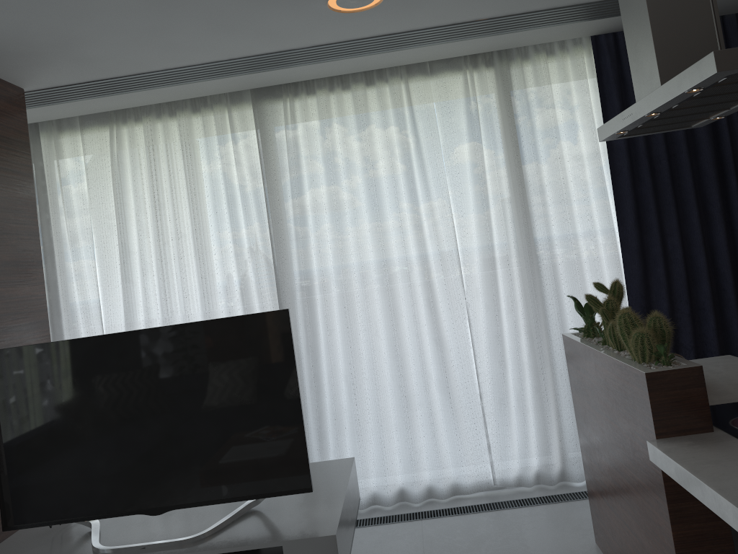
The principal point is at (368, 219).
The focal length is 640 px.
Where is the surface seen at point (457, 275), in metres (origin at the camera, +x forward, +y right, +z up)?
(3.77, 0.52, -0.33)

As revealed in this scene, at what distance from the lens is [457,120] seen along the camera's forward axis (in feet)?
12.6

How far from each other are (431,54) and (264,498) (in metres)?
2.46

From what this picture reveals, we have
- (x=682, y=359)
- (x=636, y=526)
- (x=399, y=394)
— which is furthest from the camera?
(x=399, y=394)

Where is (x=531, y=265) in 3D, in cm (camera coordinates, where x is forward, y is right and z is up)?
(371, 95, -27)

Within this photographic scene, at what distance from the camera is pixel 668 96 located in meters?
2.05

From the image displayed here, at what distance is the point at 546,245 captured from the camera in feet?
12.3

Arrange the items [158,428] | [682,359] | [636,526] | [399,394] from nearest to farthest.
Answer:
[682,359]
[636,526]
[158,428]
[399,394]

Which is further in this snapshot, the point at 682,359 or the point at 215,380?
the point at 215,380

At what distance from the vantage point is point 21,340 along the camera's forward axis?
9.63 feet

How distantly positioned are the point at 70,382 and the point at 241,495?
31.8 inches

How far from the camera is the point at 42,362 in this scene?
252cm

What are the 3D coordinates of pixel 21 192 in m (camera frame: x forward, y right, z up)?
(3.11, -1.70, 0.13)

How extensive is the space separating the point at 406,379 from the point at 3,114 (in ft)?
8.31

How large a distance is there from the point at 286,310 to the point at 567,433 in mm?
2092

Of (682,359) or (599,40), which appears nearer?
(682,359)

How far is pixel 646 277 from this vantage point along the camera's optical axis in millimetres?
3675

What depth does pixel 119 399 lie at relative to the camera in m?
2.49

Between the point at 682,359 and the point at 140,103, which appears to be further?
the point at 140,103

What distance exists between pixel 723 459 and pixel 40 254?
3030 millimetres

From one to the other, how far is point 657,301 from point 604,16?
5.34ft

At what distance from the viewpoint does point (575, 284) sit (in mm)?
3702

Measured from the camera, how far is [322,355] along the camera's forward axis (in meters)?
3.81
